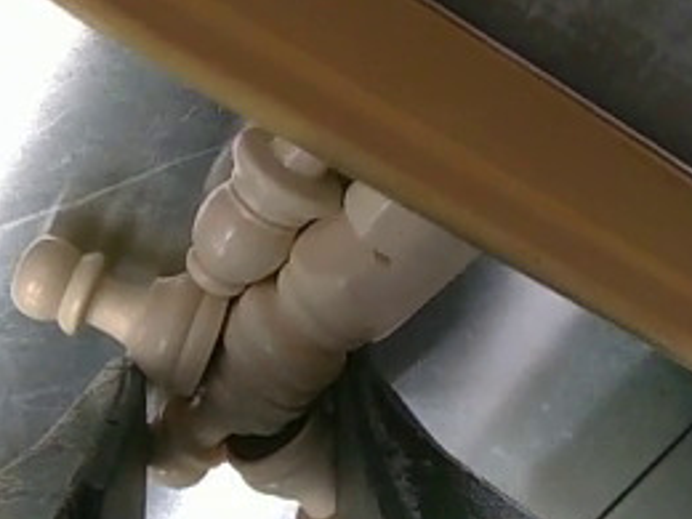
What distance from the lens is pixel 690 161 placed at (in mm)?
142

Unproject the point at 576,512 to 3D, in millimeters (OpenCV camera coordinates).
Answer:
(35, 39, 164)

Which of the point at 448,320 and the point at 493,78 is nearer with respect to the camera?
the point at 493,78

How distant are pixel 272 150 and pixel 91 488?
48 mm

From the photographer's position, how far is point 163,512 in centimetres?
9.9

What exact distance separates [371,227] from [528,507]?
6.4cm

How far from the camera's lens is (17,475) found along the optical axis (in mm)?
100

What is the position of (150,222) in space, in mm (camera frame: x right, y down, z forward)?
(-27, -5, 143)

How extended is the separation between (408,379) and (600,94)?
4.8cm

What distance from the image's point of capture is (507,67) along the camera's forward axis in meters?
0.13

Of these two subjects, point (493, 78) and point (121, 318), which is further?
point (121, 318)

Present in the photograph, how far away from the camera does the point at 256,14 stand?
8.7cm

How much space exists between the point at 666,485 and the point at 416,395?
40mm

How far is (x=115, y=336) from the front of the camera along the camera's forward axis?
0.478 feet

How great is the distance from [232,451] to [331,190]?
3.9 cm

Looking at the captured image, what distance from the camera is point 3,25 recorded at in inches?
5.10

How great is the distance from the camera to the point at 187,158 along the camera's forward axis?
0.453 feet

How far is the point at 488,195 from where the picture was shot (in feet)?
0.29

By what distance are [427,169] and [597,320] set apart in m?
0.07

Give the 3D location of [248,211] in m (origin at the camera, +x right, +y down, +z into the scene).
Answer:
(-0.012, -0.006, 0.127)
